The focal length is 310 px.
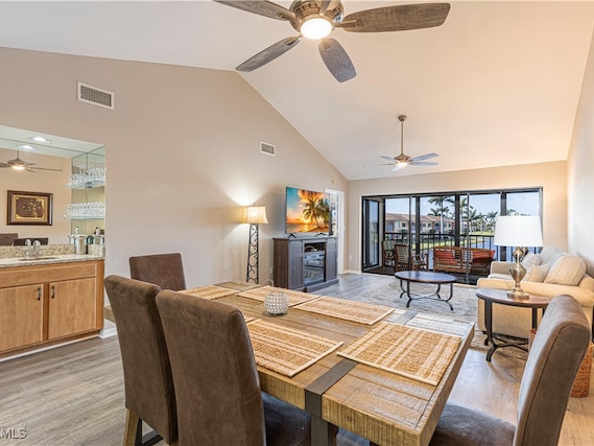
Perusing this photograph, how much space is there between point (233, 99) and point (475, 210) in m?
5.49

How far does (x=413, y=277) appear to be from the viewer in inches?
188

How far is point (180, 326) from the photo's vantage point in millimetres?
1120

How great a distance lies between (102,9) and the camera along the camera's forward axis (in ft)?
8.36

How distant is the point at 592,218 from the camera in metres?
3.42

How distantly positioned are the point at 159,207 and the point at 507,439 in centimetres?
384

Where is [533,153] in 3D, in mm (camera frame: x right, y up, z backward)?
(4279, 1266, -5721)

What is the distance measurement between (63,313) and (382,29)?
12.5 feet

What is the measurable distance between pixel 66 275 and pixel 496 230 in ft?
14.2

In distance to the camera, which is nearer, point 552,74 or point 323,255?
point 552,74

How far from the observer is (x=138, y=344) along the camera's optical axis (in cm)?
139

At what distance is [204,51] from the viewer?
3816 mm

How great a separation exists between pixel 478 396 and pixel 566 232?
195 inches

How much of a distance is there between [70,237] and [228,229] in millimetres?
2029

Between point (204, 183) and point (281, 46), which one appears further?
point (204, 183)

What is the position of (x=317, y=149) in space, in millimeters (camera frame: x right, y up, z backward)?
(458, 1635, -6927)

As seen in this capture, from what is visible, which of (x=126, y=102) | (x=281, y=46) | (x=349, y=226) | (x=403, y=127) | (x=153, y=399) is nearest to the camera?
(x=153, y=399)

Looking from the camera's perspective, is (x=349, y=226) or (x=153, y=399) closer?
(x=153, y=399)

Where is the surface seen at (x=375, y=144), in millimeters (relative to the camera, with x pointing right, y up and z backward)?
(1570, 1579, -6276)

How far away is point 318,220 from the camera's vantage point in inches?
249

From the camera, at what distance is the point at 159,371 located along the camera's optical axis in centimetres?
134

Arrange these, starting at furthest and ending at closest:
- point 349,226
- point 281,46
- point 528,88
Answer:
point 349,226
point 528,88
point 281,46

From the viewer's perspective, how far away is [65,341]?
124 inches
